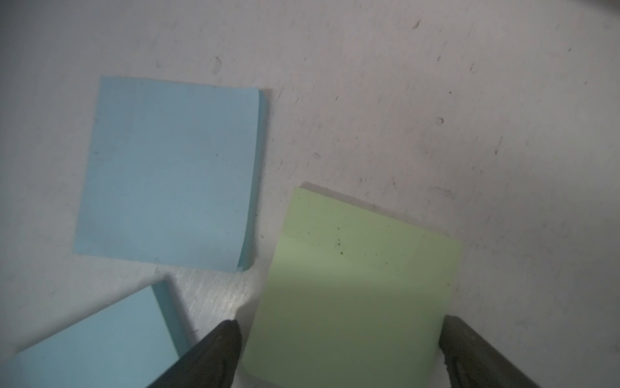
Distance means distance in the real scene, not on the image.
A straight line from pixel (411, 101) to pixel (160, 145) would be 0.122 m long.
A straight line from pixel (137, 294) to pixel (91, 374) would be 0.038 m long.
A straight line from pixel (530, 167) to pixel (569, 308) would be 0.063 m long.
Pixel (411, 101) has a depth from the camera of 0.105 m.
Pixel (160, 145) is at a depth of 0.102 m.
The distance from the camera to pixel (569, 308) is 0.098 m.
The depth of pixel (530, 167) is 0.101 m.
